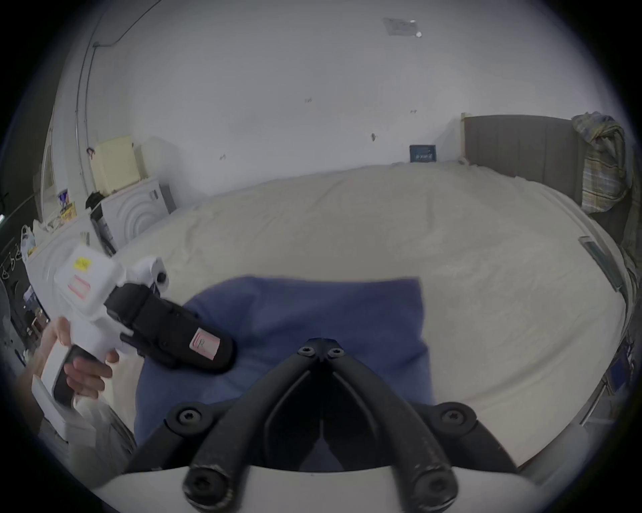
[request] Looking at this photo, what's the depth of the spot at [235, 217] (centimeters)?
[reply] 49.4 cm
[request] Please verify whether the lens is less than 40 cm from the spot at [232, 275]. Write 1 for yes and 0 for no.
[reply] 1
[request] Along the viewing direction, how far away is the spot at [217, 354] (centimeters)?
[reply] 11.8 cm
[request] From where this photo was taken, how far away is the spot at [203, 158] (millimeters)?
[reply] 1078 mm
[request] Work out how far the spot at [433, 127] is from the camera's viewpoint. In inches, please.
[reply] 33.1 in
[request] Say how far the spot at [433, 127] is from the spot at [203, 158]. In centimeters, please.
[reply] 153.8 cm
